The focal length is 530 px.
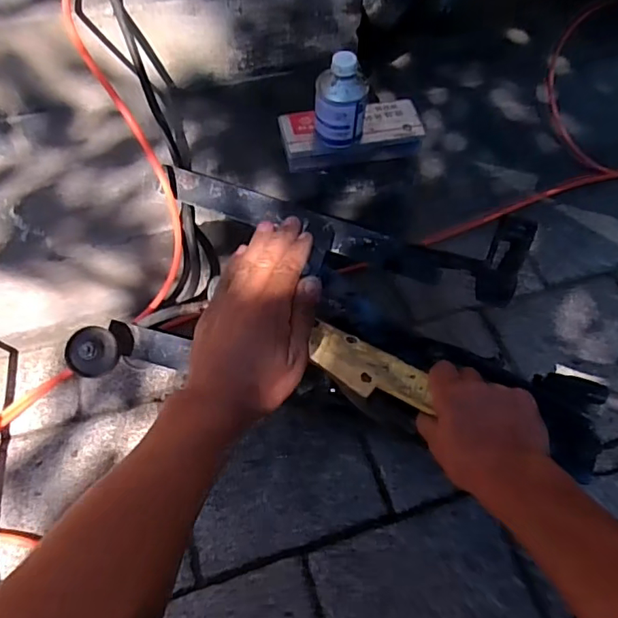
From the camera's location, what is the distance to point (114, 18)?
2.232 feet

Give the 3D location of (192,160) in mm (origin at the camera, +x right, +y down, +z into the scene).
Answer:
(-158, -203, 722)

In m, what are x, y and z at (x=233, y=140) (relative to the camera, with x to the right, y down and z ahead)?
(-0.108, -0.243, 0.765)

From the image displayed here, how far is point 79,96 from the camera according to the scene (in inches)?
29.43

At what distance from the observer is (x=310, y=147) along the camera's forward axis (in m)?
0.690

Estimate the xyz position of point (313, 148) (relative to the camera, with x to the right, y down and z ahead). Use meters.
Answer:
(0.006, -0.209, 0.692)

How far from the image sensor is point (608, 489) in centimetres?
69.0

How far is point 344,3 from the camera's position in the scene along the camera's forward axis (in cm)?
75.8

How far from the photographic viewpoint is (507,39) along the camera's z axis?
1.223 meters

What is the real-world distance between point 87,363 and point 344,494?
1.161 ft

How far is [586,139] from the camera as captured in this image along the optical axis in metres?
1.030

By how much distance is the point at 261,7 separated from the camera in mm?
728

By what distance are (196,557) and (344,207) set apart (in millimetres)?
481

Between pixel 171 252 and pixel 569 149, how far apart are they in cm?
77.9

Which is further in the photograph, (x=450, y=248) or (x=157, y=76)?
(x=450, y=248)

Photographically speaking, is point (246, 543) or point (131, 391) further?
point (131, 391)

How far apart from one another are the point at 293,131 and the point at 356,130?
3.45 inches

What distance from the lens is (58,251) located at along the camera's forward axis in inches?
25.28

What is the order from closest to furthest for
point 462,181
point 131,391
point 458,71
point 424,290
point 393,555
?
point 393,555 < point 131,391 < point 424,290 < point 462,181 < point 458,71

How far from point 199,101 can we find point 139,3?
5.99 inches

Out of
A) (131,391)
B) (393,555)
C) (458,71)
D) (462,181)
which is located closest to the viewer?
(393,555)

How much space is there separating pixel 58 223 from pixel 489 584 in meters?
0.695

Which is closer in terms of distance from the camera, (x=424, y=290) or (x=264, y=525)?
(x=264, y=525)
